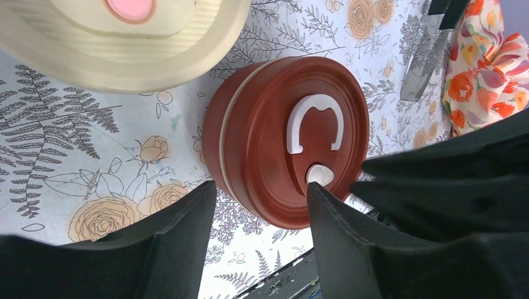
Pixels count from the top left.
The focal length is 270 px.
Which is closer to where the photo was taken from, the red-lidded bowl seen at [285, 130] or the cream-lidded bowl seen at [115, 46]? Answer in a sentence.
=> Of the red-lidded bowl seen at [285, 130] and the cream-lidded bowl seen at [115, 46], the lower depth value goes to the cream-lidded bowl.
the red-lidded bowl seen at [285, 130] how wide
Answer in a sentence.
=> The real-world width of the red-lidded bowl seen at [285, 130] is close to 12.2 centimeters.
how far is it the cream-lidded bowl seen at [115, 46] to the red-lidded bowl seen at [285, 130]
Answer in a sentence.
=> Between the cream-lidded bowl seen at [115, 46] and the red-lidded bowl seen at [285, 130], the distance is 9.5 centimeters.
